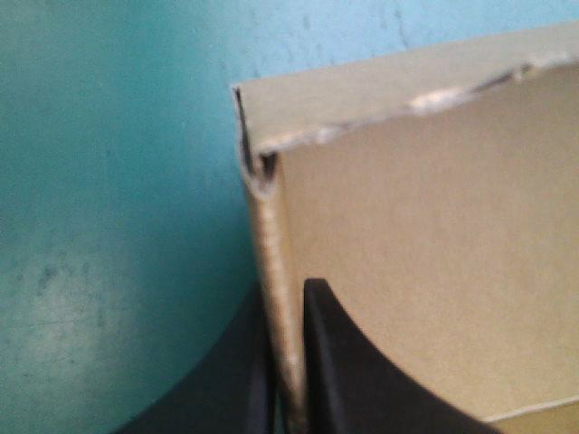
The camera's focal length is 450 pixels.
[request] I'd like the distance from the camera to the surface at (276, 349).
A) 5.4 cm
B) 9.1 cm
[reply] B) 9.1 cm
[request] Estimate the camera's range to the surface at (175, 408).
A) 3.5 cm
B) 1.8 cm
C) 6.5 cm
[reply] C) 6.5 cm
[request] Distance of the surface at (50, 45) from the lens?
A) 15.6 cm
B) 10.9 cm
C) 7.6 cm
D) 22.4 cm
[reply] D) 22.4 cm
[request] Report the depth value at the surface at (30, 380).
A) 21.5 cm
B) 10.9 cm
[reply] A) 21.5 cm
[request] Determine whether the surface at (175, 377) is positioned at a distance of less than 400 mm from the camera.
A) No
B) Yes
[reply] B) Yes
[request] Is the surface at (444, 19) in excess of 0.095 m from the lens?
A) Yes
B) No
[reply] A) Yes
